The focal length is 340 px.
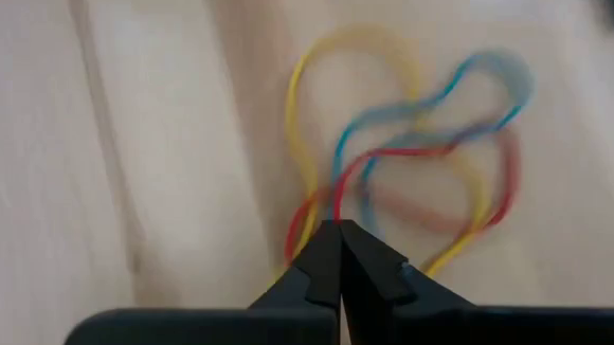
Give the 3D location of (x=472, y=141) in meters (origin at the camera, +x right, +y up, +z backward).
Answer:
(0.066, 0.012, -0.138)

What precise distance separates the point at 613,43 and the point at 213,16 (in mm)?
174

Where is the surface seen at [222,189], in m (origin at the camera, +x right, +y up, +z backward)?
(-0.030, -0.006, -0.121)

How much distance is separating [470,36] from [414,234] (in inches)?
3.42

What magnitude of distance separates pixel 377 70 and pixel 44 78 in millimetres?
121

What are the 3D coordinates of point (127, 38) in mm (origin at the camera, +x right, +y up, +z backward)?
(-66, 49, -125)

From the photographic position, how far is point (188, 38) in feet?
0.421

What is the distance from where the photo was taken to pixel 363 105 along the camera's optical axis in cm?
13.4

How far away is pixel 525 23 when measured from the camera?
15.0 centimetres

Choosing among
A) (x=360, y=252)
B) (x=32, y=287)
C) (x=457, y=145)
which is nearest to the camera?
(x=360, y=252)

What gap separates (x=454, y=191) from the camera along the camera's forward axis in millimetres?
133

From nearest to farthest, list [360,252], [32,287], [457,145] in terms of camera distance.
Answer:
[360,252]
[32,287]
[457,145]

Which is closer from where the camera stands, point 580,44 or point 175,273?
point 175,273

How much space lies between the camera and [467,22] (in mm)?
146

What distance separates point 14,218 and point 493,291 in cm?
17.2

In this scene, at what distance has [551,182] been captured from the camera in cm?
14.0

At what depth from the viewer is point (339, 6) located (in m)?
0.139

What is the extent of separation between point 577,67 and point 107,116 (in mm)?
193

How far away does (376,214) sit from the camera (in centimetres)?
12.8

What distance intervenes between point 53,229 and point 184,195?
44mm

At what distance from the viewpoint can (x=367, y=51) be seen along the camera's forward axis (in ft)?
0.451

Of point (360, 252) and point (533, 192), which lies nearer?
point (360, 252)
